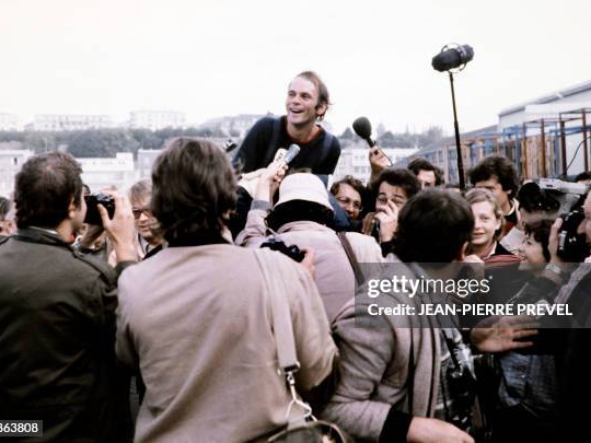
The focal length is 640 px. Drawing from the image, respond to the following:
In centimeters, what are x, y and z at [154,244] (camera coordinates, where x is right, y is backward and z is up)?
(-87, -394, -14)

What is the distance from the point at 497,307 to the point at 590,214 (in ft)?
1.77

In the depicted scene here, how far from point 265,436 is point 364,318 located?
0.52 meters

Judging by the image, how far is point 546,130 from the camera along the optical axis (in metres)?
16.6

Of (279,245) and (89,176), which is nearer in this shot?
(279,245)

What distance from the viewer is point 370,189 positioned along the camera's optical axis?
191 inches

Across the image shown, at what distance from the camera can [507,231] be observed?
4581mm

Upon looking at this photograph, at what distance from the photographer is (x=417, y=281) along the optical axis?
227 centimetres

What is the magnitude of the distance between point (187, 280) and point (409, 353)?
790 millimetres

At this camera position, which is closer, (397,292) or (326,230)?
(397,292)

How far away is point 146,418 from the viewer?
2030 millimetres

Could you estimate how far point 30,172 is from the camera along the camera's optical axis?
97.7 inches

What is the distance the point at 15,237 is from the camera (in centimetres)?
245

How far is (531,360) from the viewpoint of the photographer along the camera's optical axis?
2476mm

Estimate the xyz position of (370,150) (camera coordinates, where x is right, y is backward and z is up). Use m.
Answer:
(0.59, -5.00, 0.56)

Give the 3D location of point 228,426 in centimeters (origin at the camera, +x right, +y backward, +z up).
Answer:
(-20, -191, -61)

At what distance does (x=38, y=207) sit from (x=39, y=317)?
433mm

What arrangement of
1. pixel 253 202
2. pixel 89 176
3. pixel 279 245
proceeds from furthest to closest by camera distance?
pixel 89 176 > pixel 253 202 > pixel 279 245

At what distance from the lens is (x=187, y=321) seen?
6.32 feet

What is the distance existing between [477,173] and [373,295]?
2.75 metres

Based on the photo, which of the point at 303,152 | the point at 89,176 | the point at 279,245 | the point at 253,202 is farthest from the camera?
the point at 89,176

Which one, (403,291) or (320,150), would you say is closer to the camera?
(403,291)

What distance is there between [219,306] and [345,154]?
975 inches
